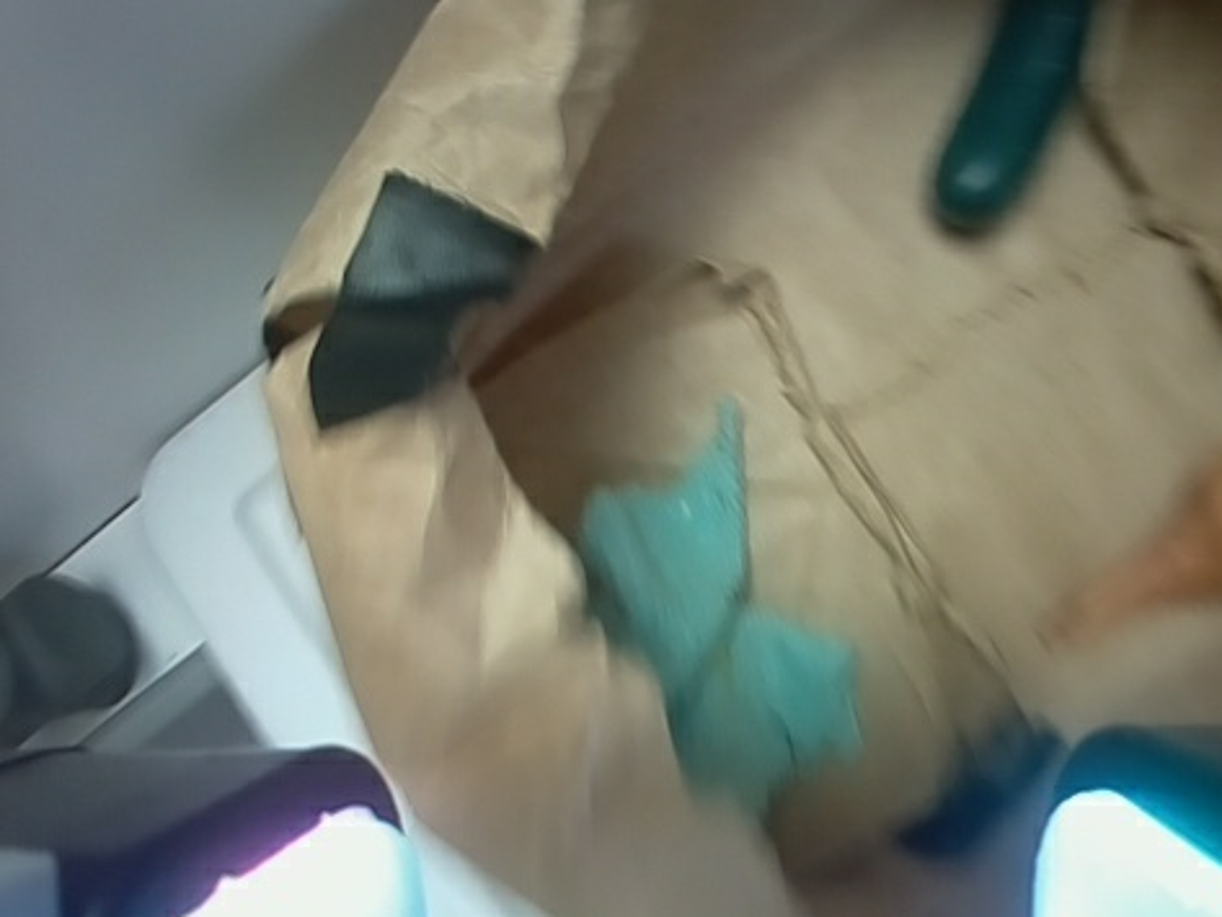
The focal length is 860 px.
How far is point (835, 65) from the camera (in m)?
0.21
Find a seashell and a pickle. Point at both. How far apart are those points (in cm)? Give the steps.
Seashell: at (1200, 543), depth ≈ 19.7 cm
Pickle: at (1014, 91), depth ≈ 19.5 cm
Offset across the image ≈ 11.5 cm
Depth offset = 19.7 − 19.5 = 0.2 cm
Total distance = √(offset across the image² + depth offset²) = √(11.5² + 0.2²) = 11.5 cm
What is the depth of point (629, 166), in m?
0.21
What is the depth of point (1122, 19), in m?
0.20
